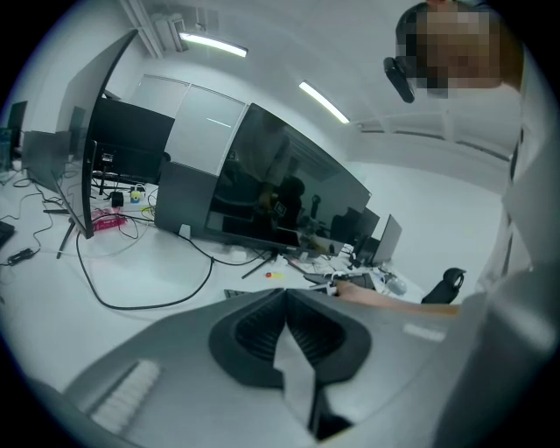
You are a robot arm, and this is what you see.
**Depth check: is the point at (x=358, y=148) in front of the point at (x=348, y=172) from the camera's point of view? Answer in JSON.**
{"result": false}

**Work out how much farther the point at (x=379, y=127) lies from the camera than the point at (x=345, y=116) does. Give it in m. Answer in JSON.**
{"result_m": 0.53}

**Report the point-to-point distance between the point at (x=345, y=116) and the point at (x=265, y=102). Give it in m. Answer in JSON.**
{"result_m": 1.66}

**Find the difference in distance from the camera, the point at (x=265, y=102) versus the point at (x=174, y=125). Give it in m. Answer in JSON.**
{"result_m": 0.45}

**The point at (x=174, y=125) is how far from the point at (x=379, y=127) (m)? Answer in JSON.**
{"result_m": 4.77}

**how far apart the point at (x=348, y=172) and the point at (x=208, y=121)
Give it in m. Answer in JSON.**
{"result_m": 2.87}

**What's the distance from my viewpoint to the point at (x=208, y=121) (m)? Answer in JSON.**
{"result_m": 1.97}

